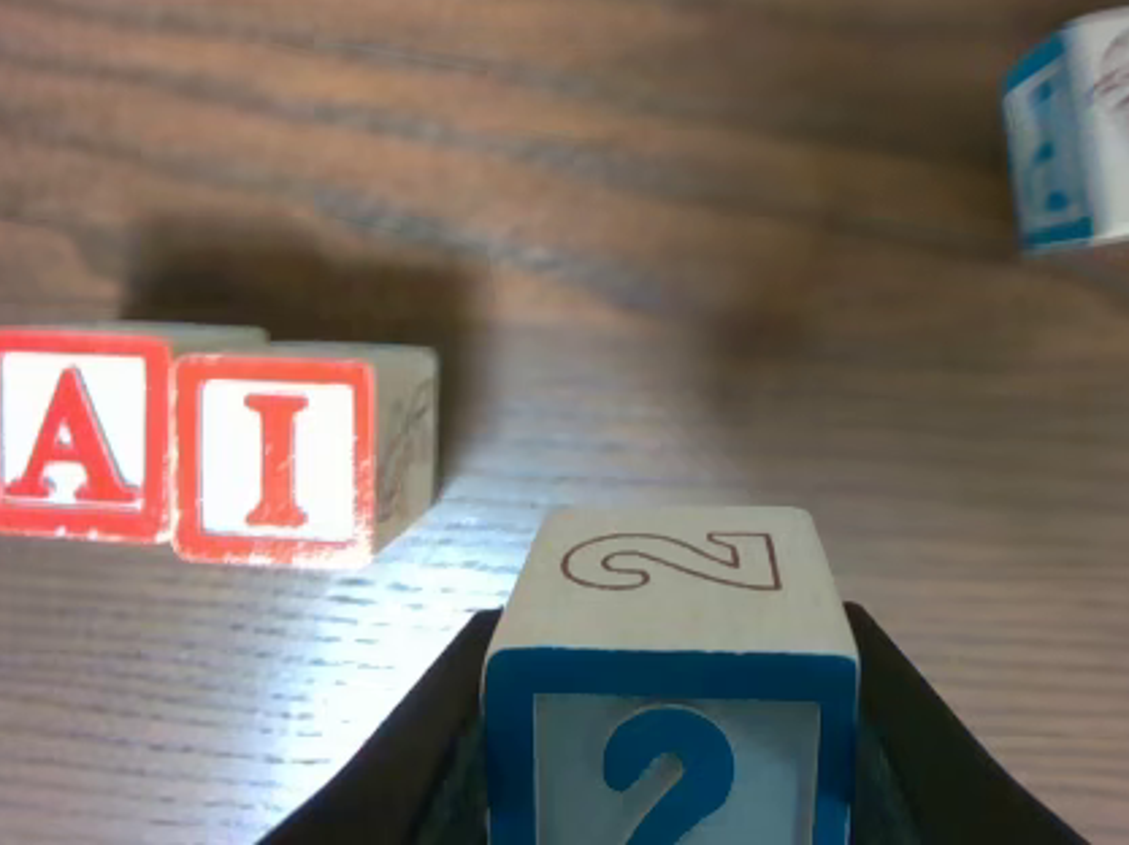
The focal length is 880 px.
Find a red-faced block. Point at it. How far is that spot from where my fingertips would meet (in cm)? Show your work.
Where the fingertips would meet: pixel (650, 676), depth ~ 9.5 cm
Red-faced block: pixel (74, 383), depth ~ 12.6 cm
Ahead = object depth - fingertip depth = 12.6 - 9.5 = 3.1 cm
Right of the fingertips ~ -8.3 cm
Down from the fingertips ~ -3.1 cm
Total distance = sqrt(ahead**2 + right**2 + down**2) = sqrt(3.1**2 + (-8.3)**2 + (-3.1)**2) = 9.4 cm
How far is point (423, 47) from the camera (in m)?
0.15
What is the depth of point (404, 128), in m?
0.15
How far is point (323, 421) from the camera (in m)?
0.12
